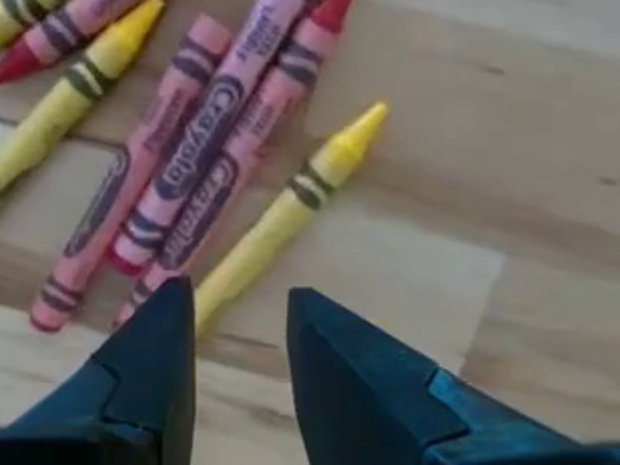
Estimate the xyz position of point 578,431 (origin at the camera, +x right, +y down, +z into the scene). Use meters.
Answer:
(0.060, 0.046, 0.165)

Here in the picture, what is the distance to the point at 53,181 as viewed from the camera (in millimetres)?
139

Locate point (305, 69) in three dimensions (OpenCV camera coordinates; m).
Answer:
(-0.001, -0.033, 0.134)

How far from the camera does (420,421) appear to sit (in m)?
0.068

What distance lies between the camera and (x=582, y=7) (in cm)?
13.4

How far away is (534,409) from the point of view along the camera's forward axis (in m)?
0.163

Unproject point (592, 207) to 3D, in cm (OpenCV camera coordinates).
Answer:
(5.8, -0.6, 14.7)

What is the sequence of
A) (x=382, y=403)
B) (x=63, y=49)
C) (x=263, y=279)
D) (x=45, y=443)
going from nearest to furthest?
(x=45, y=443), (x=382, y=403), (x=63, y=49), (x=263, y=279)

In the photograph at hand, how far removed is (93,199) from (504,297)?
9.3 cm

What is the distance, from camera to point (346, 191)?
0.144 metres

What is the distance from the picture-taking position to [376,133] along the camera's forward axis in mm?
140

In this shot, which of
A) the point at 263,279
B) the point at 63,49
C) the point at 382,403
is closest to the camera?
the point at 382,403

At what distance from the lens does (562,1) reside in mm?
134

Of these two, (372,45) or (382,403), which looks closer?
(382,403)

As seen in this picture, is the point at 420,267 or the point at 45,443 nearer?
the point at 45,443

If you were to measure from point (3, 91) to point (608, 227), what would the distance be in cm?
13.3

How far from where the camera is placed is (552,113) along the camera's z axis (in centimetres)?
14.1

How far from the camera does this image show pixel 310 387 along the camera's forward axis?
0.095 metres

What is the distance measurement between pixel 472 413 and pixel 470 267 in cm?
8.3

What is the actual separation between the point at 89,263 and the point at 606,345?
117 mm

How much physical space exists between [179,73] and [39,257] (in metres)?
0.055
